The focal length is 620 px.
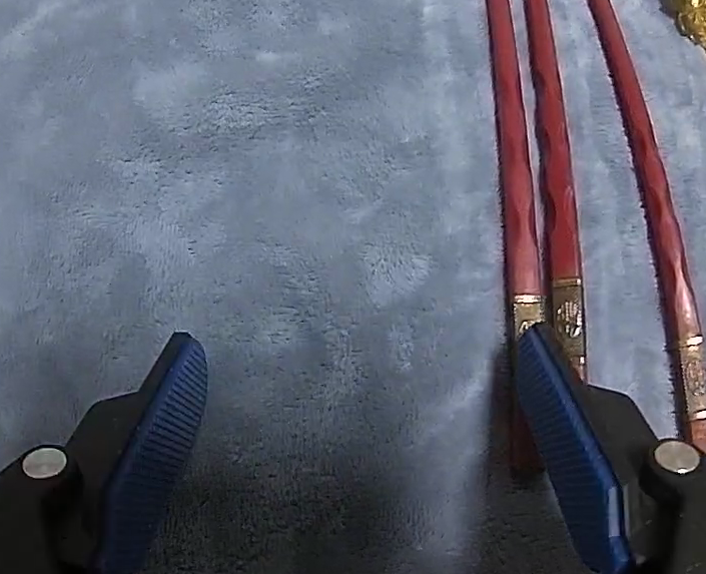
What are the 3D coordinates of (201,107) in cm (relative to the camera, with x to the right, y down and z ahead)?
(-3.7, -4.3, 14.2)

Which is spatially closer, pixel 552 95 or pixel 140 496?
pixel 140 496

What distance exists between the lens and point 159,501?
0.306 ft

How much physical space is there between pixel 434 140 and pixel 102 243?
0.270ft

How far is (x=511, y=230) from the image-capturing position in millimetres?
141

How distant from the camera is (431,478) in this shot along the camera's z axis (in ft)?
0.41

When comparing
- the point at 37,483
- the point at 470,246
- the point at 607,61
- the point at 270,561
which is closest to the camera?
the point at 37,483

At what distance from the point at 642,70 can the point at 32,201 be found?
0.565 ft

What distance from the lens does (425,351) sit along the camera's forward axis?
0.13 metres

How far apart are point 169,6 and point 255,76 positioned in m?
0.04

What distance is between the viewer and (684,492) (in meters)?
0.07

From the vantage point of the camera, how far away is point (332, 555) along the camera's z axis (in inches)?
4.61

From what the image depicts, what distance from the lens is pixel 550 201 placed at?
0.14 metres

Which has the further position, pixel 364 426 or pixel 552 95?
pixel 552 95

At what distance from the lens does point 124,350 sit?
0.12 m

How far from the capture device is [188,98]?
14.2 centimetres

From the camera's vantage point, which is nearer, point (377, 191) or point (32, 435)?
point (32, 435)

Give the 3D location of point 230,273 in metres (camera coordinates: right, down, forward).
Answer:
(-0.026, -0.002, 0.131)

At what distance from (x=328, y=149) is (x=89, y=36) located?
7.4 cm

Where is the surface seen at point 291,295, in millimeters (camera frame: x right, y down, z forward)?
(-13, 2, 132)

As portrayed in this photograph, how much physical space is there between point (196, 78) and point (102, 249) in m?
0.05

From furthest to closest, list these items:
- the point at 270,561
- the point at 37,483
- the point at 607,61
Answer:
the point at 607,61
the point at 270,561
the point at 37,483

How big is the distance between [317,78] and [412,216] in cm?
4.3
